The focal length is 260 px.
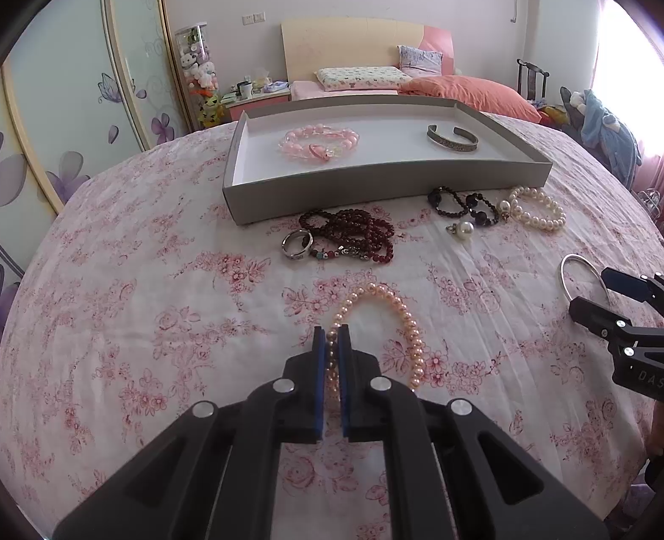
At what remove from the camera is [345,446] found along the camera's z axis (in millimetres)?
96

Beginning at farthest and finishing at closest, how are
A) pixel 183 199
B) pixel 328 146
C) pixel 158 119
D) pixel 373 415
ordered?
pixel 158 119 > pixel 328 146 > pixel 183 199 > pixel 373 415

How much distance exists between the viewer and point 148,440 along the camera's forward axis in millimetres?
90

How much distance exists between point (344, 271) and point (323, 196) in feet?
0.199

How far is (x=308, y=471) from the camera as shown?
0.290 feet

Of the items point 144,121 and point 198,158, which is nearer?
point 198,158

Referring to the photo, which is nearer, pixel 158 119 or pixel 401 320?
pixel 401 320

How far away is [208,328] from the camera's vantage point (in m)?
0.134

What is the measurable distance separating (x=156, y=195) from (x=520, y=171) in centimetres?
38.2

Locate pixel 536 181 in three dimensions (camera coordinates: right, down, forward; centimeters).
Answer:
(22.1, -9.7, 20.5)

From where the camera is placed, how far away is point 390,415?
61mm

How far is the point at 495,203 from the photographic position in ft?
0.643

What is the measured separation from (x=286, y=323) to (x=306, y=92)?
5.839 feet

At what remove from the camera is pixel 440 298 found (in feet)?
0.462

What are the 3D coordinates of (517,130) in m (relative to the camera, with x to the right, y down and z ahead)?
(0.345, -0.260, 0.341)

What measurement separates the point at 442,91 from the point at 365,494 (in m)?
1.326

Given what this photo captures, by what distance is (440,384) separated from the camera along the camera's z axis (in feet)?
0.362

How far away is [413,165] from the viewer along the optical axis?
17.2cm

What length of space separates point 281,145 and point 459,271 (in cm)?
21.4

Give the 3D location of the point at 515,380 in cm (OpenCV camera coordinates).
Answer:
(9.9, 5.9, 10.5)

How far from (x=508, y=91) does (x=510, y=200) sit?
1407 millimetres

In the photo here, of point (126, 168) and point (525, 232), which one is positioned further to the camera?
point (126, 168)

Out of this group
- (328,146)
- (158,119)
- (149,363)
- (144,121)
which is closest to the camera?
(149,363)
